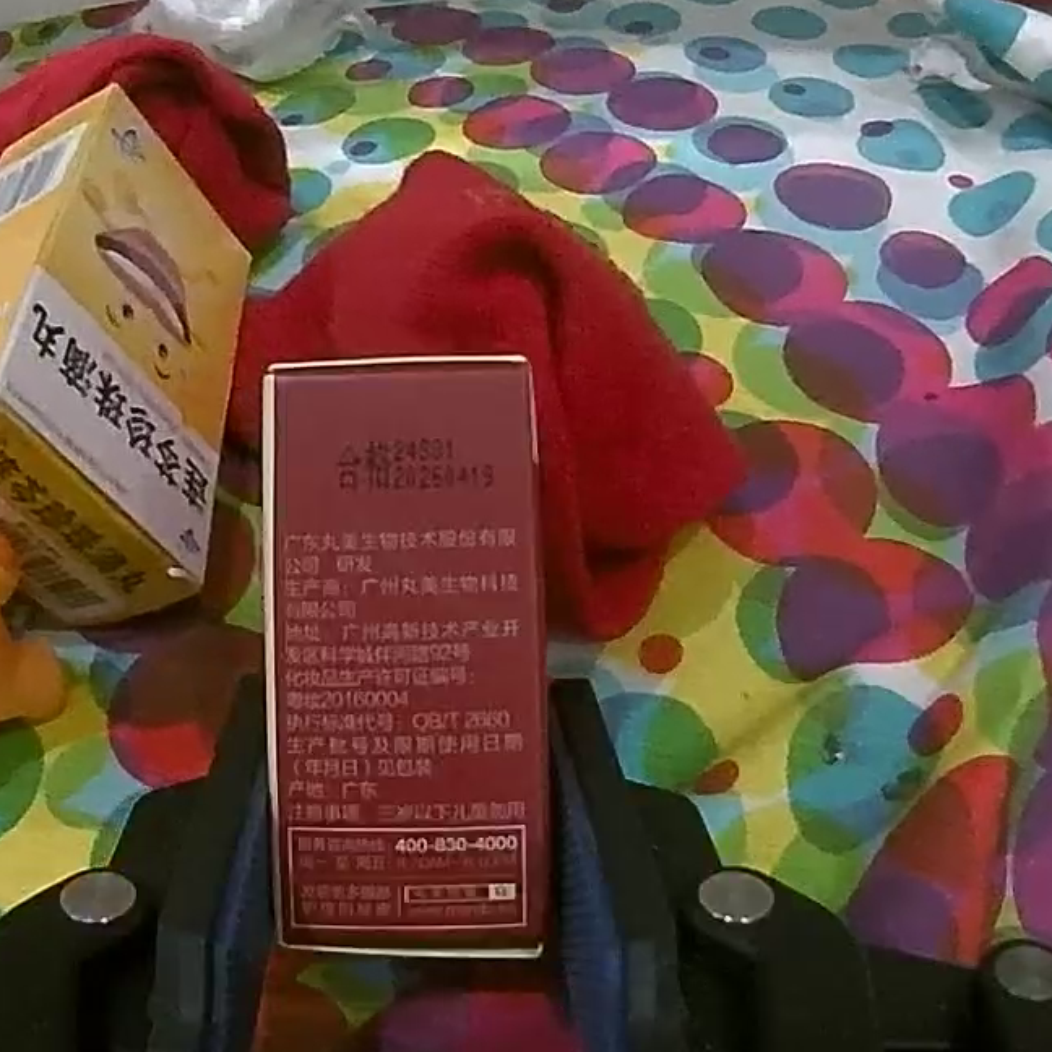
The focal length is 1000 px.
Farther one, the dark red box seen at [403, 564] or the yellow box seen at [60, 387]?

Between the dark red box seen at [403, 564] and the yellow box seen at [60, 387], the greater distance from the camera belongs to the yellow box.

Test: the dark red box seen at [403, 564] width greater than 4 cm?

no

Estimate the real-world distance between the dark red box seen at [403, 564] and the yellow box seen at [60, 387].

Between the dark red box seen at [403, 564] and the yellow box seen at [60, 387], the distance is 6.6 cm.

